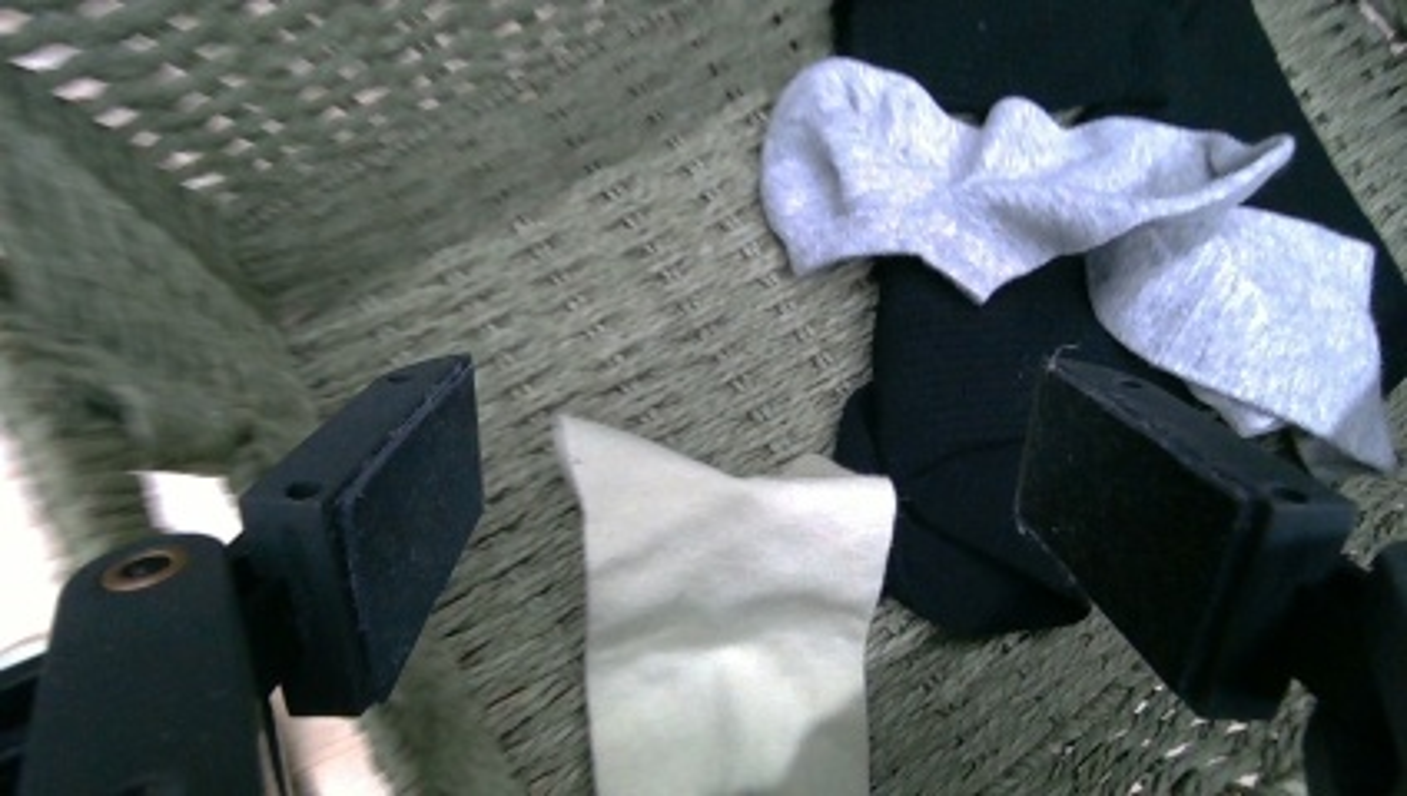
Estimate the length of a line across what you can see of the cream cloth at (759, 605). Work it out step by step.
Physical size ≈ 7.4 cm
Edge pixels: (589, 605), (874, 605)
Size in pixels = 874 − 589 = 285 px
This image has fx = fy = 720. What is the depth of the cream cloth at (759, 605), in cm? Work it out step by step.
Distance = focal length × physical size / size in pixels = 720 × 7.4 / 285 = 18.7 cm
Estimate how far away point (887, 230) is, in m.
0.20
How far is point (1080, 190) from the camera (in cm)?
18.6
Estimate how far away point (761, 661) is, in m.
0.20
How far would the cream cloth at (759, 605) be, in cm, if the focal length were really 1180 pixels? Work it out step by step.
Distance = focal length × physical size / size in pixels = 1180 × 7.4 / 285 = 30.6 cm
